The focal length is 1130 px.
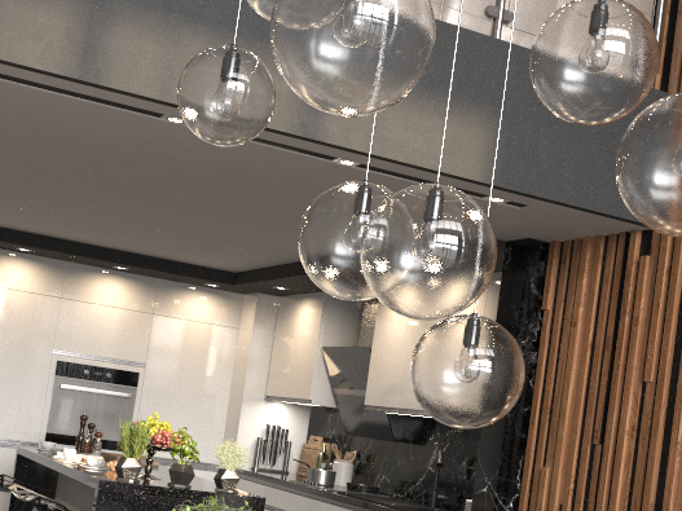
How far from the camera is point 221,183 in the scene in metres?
5.43

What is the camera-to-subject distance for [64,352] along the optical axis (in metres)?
8.59

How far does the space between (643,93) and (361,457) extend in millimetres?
6308

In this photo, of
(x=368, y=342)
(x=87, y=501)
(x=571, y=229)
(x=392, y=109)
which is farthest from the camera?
(x=368, y=342)

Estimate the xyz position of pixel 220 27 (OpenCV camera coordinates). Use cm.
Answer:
(-44, -83, 425)

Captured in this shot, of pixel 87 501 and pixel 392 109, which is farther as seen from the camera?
pixel 87 501

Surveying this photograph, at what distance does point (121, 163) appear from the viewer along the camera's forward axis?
17.4 feet

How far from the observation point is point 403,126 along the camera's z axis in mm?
4560

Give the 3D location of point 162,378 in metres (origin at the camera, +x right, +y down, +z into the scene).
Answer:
(-1.42, 0.98, 8.91)

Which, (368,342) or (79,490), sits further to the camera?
(368,342)

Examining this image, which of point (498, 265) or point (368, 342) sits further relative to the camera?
point (368, 342)

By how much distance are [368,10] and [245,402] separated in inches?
296

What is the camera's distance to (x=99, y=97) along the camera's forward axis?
165 inches

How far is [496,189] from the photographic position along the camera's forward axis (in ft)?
15.8

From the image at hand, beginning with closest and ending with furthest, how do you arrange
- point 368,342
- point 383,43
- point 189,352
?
point 383,43
point 368,342
point 189,352

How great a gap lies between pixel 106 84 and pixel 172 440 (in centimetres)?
240

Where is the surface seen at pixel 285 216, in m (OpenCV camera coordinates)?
(-0.30, -0.20, 6.09)

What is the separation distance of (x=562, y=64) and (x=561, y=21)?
0.27ft

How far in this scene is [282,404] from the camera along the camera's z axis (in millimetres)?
9026

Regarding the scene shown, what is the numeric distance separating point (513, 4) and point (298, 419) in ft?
16.1

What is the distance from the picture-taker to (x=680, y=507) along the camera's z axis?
15.1ft

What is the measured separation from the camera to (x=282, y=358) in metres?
8.77

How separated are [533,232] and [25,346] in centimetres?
446
